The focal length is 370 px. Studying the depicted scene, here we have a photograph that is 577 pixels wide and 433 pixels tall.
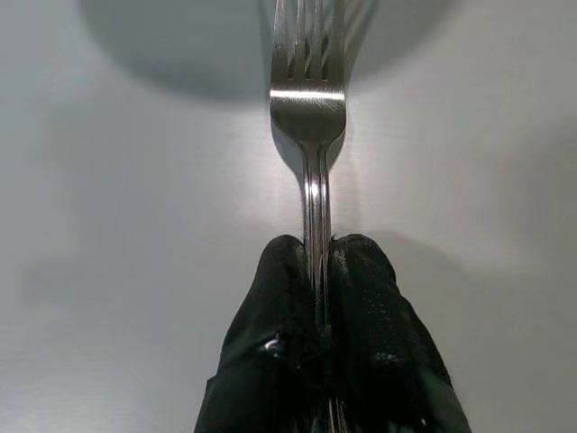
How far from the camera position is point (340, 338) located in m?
0.07

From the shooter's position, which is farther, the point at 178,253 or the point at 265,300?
the point at 178,253

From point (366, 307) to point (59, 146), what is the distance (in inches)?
4.17

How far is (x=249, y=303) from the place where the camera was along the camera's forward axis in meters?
0.07

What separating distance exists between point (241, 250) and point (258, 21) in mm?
77

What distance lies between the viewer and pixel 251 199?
0.358 ft

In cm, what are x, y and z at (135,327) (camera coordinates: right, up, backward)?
(-4.3, -3.1, -10.3)

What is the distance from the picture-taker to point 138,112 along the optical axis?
0.382ft

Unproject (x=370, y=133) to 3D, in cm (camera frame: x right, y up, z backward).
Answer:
(2.5, 2.5, -11.2)

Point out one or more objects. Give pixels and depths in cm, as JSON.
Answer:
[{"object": "metal fork", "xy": [308, 135], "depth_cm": 10.6}]

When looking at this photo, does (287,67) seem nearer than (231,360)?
No

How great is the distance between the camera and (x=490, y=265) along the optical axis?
0.10 meters

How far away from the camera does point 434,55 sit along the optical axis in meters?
0.12

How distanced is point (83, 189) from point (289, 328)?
8.4 cm

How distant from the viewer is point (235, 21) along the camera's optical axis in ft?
0.41

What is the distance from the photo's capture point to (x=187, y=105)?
4.60 inches

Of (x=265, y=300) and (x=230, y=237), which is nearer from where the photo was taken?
(x=265, y=300)

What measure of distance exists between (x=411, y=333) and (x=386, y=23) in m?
0.10
